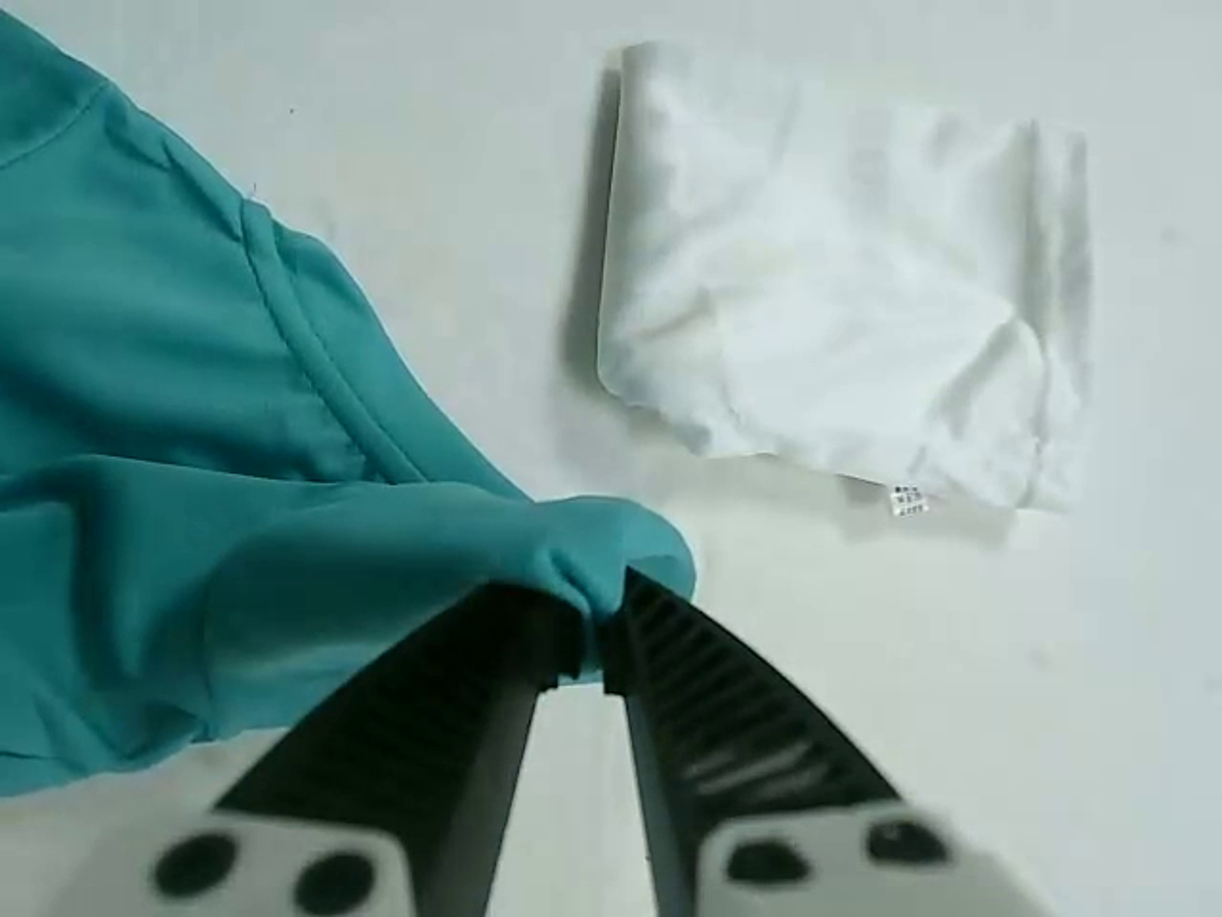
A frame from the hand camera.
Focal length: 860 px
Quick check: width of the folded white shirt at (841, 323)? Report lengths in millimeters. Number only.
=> 155
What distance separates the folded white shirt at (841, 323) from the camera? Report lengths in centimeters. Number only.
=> 25.2
